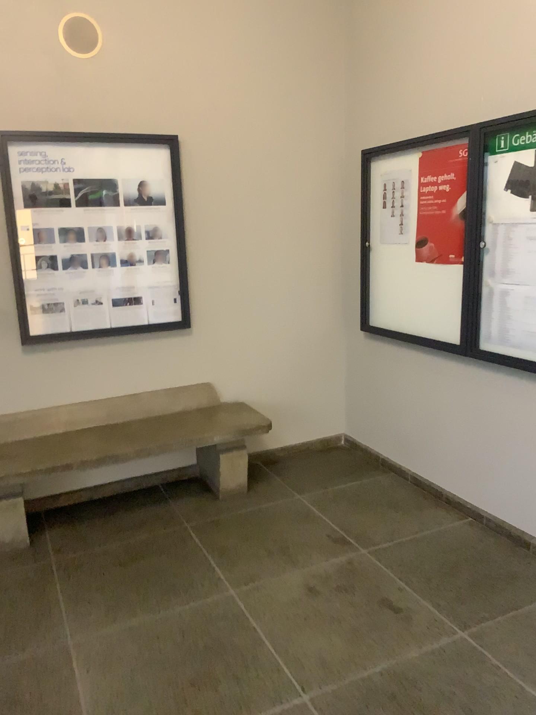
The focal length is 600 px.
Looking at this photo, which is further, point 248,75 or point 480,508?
point 248,75

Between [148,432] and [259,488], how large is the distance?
775 mm

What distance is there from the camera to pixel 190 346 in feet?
12.3

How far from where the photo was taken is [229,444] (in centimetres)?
344

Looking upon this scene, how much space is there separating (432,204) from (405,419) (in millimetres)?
1297

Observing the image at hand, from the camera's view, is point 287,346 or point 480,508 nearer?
point 480,508

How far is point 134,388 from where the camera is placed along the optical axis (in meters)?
3.65

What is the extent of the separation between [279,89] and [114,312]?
1713 mm

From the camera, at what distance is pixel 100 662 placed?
2.21 metres

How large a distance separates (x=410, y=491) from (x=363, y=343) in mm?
1025

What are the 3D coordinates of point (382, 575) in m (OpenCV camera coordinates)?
(0.52, 1.01, 2.67)

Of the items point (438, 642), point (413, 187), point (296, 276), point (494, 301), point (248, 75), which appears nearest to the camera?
point (438, 642)

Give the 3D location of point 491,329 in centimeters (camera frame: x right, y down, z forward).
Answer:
(111, -10, 295)

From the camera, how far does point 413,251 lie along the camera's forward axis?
3396 millimetres

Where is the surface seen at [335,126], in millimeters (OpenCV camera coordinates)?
(446, -1465, 3898)

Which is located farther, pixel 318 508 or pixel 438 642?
pixel 318 508

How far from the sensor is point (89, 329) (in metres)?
3.45

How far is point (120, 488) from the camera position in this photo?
11.9 ft

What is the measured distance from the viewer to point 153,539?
10.1 feet

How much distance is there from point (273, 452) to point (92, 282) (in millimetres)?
1663

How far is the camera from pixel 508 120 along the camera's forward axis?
270 centimetres

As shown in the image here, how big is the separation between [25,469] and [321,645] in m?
1.67

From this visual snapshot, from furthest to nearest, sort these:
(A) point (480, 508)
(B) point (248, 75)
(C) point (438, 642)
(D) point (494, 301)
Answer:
1. (B) point (248, 75)
2. (A) point (480, 508)
3. (D) point (494, 301)
4. (C) point (438, 642)
